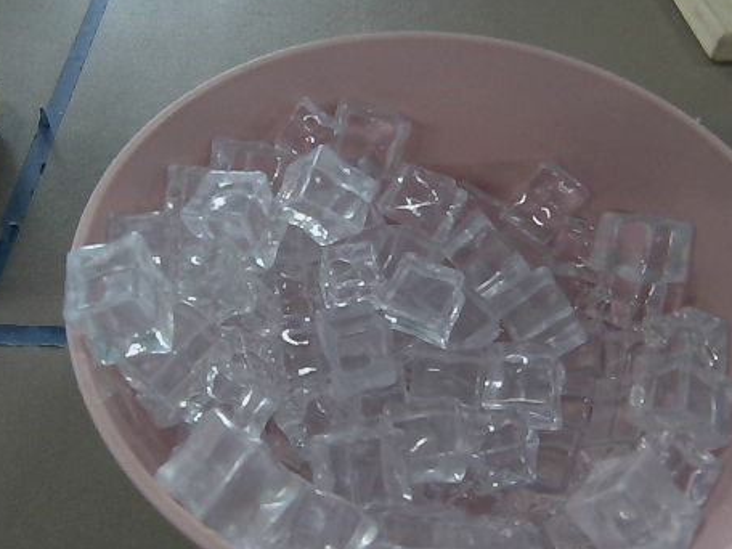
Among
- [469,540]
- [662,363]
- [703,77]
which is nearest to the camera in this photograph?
[469,540]

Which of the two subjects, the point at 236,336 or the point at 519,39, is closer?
the point at 236,336

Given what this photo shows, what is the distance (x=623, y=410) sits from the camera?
0.746 feet

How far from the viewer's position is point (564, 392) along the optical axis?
9.32 inches

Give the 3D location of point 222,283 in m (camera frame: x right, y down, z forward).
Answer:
(-0.042, 0.003, 0.216)

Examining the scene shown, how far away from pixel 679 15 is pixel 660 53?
0.046m

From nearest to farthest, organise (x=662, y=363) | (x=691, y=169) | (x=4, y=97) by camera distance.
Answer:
(x=662, y=363) → (x=691, y=169) → (x=4, y=97)

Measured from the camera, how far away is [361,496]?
0.206m

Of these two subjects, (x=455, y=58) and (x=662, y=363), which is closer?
(x=662, y=363)

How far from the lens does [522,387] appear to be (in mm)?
231

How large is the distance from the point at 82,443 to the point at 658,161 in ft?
0.737

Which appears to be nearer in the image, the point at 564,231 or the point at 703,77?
the point at 564,231

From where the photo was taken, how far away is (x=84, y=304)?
0.186m

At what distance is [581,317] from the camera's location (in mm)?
250

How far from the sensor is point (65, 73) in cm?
40.1

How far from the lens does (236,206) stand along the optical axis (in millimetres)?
223

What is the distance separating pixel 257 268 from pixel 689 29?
353mm

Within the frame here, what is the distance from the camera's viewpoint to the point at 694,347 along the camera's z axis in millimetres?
227

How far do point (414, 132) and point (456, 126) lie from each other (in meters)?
0.016

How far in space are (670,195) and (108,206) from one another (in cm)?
18.1

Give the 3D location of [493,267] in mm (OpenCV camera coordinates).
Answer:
(42, -2, 250)

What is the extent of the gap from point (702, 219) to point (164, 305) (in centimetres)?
17.3

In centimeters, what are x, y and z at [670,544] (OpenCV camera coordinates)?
(7.4, 6.6, 18.3)
